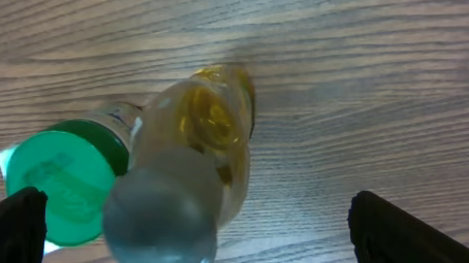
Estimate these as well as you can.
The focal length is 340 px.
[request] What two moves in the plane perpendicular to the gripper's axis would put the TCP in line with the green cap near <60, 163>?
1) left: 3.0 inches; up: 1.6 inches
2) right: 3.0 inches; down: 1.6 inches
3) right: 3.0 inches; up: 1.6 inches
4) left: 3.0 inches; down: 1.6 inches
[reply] 4)
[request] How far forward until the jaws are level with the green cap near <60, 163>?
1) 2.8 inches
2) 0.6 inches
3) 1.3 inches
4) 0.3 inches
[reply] 1)
